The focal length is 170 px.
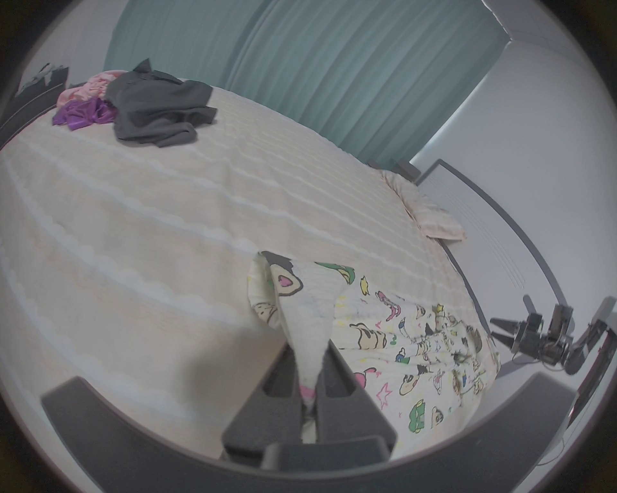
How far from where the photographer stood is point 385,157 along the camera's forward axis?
4.778 feet

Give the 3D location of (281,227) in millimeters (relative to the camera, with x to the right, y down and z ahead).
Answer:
(-35, -26, 225)

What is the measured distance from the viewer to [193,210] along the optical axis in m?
0.166

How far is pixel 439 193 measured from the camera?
1.018 m

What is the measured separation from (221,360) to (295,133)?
0.835 meters

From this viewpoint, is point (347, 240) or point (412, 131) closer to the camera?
point (347, 240)

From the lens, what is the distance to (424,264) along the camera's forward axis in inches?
18.34

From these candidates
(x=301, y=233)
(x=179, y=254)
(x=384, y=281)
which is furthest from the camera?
(x=384, y=281)

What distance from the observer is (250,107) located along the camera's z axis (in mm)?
647

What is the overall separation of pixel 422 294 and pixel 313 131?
3.622ft

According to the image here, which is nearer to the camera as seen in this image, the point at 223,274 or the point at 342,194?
the point at 223,274

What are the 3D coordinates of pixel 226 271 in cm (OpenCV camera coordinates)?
(-7.7, 2.4, 14.8)

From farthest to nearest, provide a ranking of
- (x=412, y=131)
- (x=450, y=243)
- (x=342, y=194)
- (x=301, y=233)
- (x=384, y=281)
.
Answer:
(x=412, y=131) → (x=450, y=243) → (x=342, y=194) → (x=384, y=281) → (x=301, y=233)

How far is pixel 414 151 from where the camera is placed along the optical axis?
134.1 centimetres

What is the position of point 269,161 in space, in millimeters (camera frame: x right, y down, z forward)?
(-82, -185, 335)

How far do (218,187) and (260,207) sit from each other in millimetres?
66

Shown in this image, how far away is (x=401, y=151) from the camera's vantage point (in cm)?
138.6

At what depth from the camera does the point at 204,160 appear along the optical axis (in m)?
0.228

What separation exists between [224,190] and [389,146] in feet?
5.645

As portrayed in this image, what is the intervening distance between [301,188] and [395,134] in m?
1.559

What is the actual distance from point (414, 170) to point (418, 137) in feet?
1.194

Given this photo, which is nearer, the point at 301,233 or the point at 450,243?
the point at 301,233

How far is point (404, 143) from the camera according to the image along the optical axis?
4.309 ft
